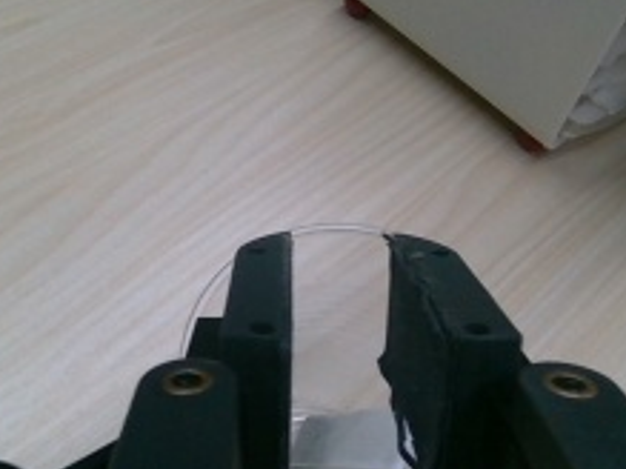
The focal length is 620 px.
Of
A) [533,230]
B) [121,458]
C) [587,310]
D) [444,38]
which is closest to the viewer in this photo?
[121,458]

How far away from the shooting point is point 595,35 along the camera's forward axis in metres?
0.234

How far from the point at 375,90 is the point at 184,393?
267 millimetres

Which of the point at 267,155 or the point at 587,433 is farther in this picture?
the point at 267,155

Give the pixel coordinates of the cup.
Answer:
[341, 376]

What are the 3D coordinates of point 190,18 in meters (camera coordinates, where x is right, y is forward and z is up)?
(-0.067, 0.339, 0.117)

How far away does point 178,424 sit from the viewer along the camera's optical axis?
0.064m

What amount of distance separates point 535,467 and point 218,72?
0.279 meters

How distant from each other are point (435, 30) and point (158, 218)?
0.508 feet

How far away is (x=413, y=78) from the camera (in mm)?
324

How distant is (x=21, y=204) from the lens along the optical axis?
0.845ft

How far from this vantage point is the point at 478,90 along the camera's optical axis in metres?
0.292

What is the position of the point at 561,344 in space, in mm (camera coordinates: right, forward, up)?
(95, 240, -42)

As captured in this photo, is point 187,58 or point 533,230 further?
point 187,58

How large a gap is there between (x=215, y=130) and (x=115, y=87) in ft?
0.189

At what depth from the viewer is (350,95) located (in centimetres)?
31.2

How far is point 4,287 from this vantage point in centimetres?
23.4

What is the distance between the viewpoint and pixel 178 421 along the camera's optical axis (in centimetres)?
6.5
